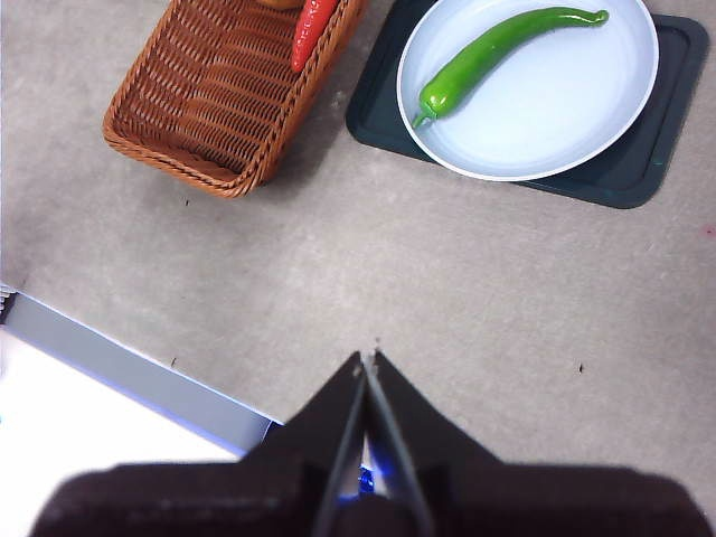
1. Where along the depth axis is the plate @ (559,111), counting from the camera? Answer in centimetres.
40.5 cm
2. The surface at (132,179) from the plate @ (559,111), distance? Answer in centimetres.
42.5 cm
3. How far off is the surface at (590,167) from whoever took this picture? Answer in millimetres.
392 mm
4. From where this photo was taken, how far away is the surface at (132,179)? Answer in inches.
21.2 in
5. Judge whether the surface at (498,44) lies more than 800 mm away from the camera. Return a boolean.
False
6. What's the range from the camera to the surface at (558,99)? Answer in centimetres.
40.8 cm
